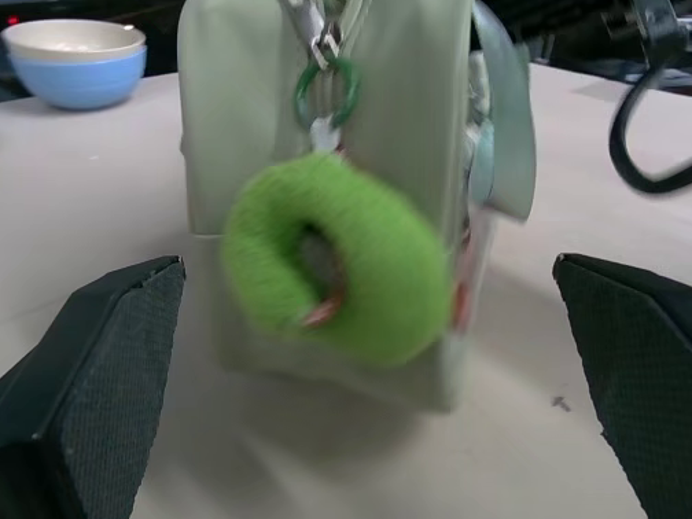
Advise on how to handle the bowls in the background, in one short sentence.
Grip them gently by the sides and keep them level so that they don't slip or tip.

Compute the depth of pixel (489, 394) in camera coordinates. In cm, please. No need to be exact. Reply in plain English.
The distance between the camera and pixel (489, 394) comes out to 24 cm.

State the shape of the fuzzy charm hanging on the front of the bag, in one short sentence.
It is shaped like a thick ring, similar to a doughnut.

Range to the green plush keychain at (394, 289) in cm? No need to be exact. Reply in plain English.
The green plush keychain at (394, 289) appears at a camera distance of 12 cm.

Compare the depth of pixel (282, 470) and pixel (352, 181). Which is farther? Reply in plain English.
In this photo, of pixel (282, 470) and pixel (352, 181), the more distant one is pixel (282, 470).

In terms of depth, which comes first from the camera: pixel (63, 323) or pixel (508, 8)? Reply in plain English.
Weighing pixel (63, 323) against pixel (508, 8) for camera distance, the nearer is pixel (63, 323).

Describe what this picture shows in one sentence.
Between two dark gripper fingers, a pale green bag with a fuzzy green ring-shaped charm hanging from it stands on a light surface, with bowls in the background.

